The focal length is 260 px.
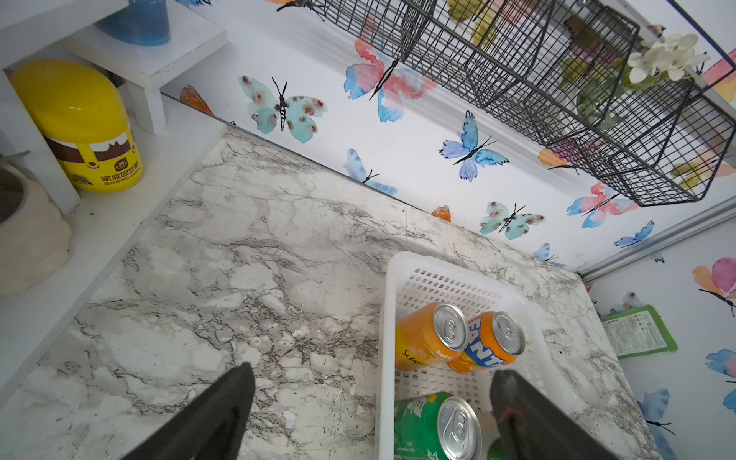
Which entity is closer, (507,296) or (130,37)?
(130,37)

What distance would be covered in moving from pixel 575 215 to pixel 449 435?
0.586 meters

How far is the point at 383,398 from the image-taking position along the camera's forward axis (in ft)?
0.810

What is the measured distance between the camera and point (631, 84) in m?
0.337

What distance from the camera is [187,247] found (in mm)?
338

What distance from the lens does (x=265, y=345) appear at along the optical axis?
319 mm

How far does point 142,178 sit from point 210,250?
12.6 cm

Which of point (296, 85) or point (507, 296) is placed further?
point (296, 85)

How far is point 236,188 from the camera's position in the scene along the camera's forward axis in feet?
1.358

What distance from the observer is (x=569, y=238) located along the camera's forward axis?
0.657 metres

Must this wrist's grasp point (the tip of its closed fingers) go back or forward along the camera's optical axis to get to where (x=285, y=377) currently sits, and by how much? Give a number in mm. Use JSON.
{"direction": "forward", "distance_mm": 216}

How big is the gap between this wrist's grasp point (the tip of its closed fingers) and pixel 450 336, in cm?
22.9

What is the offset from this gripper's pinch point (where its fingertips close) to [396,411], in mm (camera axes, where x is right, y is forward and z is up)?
(28, 201, -139)

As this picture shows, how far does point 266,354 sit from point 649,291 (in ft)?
2.929

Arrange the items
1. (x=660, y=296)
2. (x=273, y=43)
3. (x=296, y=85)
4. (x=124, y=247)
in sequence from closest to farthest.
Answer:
1. (x=124, y=247)
2. (x=273, y=43)
3. (x=296, y=85)
4. (x=660, y=296)

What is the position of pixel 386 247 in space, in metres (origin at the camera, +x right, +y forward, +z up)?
(0.029, 0.487, -0.023)

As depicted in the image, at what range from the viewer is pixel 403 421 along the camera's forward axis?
0.897 ft

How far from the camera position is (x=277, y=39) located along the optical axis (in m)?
0.397

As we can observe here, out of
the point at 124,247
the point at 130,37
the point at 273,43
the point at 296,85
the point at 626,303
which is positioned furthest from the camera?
the point at 626,303

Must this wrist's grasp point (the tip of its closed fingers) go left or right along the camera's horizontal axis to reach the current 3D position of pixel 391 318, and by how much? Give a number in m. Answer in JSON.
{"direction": "right", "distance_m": 0.023}

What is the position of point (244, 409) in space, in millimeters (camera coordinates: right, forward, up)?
(-47, 96, -61)

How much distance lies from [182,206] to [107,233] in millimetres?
85

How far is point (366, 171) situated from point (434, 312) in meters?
0.338

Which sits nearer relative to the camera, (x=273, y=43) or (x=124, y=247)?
(x=124, y=247)

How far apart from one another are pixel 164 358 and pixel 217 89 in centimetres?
40.9

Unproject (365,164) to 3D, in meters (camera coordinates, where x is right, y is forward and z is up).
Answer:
(-0.012, 0.540, 0.137)

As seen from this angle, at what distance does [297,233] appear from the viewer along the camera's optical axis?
42.0 cm
